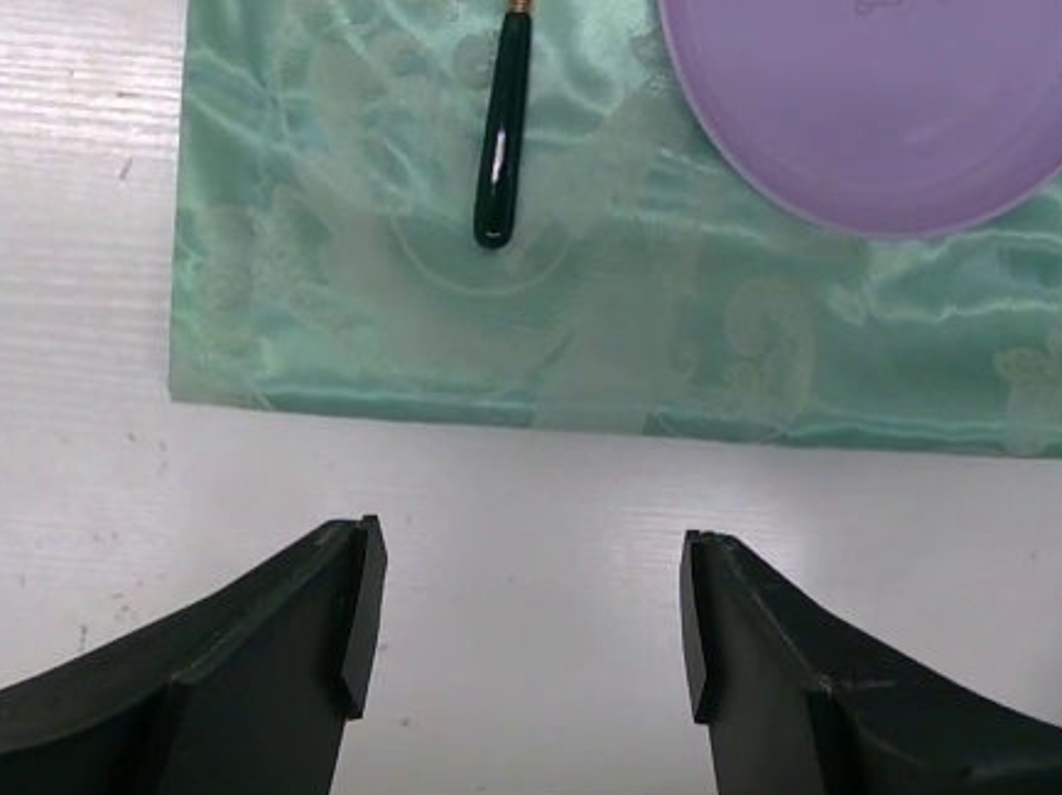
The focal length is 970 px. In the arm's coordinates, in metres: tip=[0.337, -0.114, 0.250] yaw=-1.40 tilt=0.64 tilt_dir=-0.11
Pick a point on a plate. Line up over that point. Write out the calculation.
Plate: pixel (911, 25)
Spot straight below the gripper: (432, 323)
Gap right in the image ≈ 0.183 m
Gap up in the image ≈ 0.110 m
Image right, in the arm's axes = (cos(yaw), sin(yaw)) = (cos(-1.40), sin(-1.40)) = (0.170, -0.985)
Image up, in the arm's axes = (-sin(yaw), cos(yaw)) = (0.985, 0.170)
Move = gap right × image right + gap up × image up = 0.183 × (0.170, -0.985) + 0.110 × (0.985, 0.170) = (0.139, -0.162) m
New position = tip + move = (0.337, -0.114) + (0.139, -0.162) = (0.476, -0.276) m
Distance to move = √(0.139² + (-0.162)²) = 0.213 m
Lined up already (within 0.02 m)? 0.213 ≥ 0.02, so no
